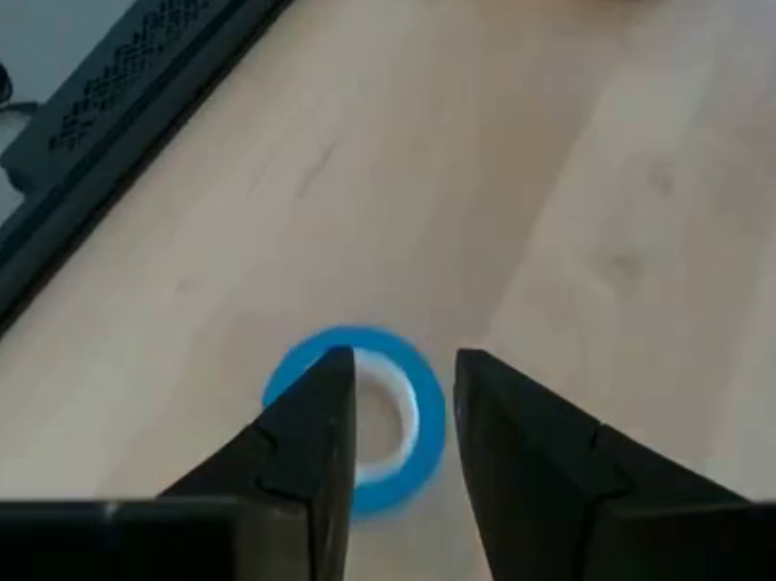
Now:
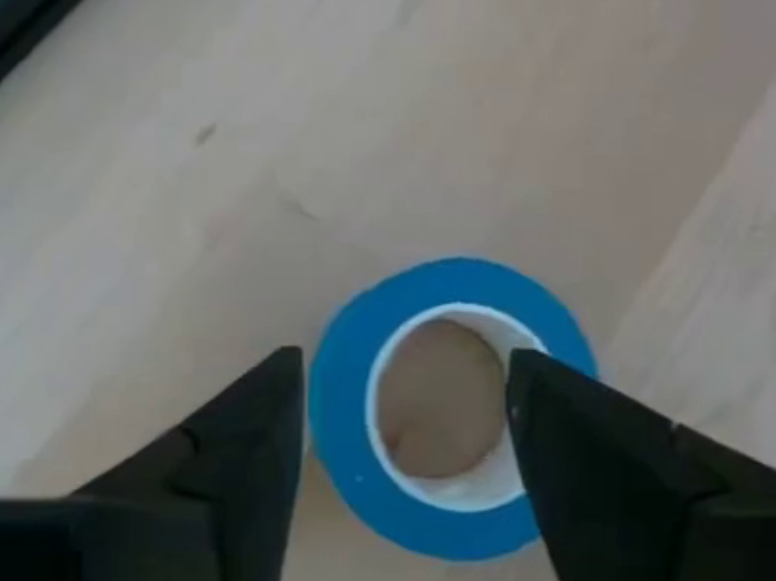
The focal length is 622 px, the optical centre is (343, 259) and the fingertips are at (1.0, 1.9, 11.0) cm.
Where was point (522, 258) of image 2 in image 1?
[396, 323]
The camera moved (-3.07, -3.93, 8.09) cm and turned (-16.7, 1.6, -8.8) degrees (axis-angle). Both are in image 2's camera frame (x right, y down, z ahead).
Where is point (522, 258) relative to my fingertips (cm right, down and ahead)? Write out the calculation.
Match in image 1: (396, 323)
Lens distortion: small
Corrected for the turn = (396, 323) rotated by (16.7, -1.6, 8.8) degrees = (383, 147)
Disparity in x = 383 - 522 = -139 px
Pixels from centre = 383 - 343 = 40 px
Depth = (focal length * move right - pixels from centre * move ahead) / disparity = (622 * (-3.07) - 40 * 8.09) / (-139) = (-1909.54 - 323.6) / (-139) = -2233.14 / (-139) = 16.1 cm
Right of the camera = (x - centre x) * depth / focal length = (522 - 343) * 16.1 / 622 = 4.6 cm
Down from the camera = (y - centre y) * depth / focal length = (258 - 259) * 16.1 / 622 = 0.0 cm
From the fingertips = (right, down, depth) - fingertips = (4.6, 0.0, 16.1) - (1.0, 1.9, 11.0) = (3.6, -1.9, 5.1) cm
Between the fingers? no
